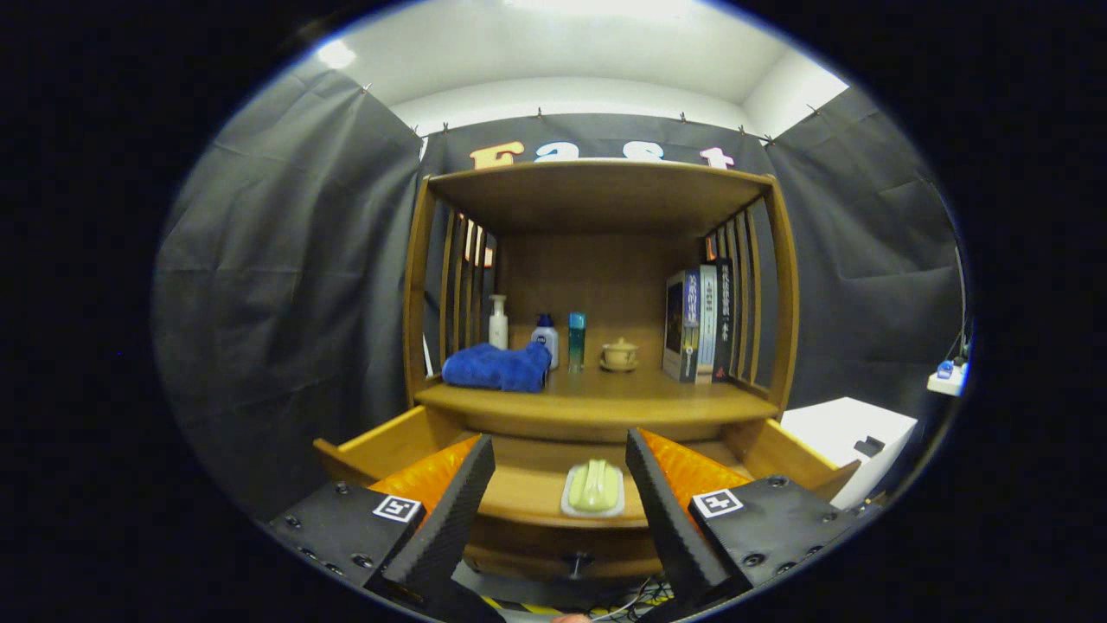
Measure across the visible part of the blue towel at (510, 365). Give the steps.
Physical size ≈ 17.3 cm
Opposite edges: (445, 363), (548, 367)
Apparent size = √((548 − 445)² + (367 − 363)²) = 103 px
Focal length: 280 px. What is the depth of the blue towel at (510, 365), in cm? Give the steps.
Depth = focal length × physical size / apparent size = 280 × 17.3 / 103 = 47.0 cm
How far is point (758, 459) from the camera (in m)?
0.293
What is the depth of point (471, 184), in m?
0.413
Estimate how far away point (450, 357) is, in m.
0.456
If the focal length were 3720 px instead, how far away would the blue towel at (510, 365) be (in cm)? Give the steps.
Depth = focal length × physical size / apparent size = 3720 × 17.3 / 103 = 624.8 cm
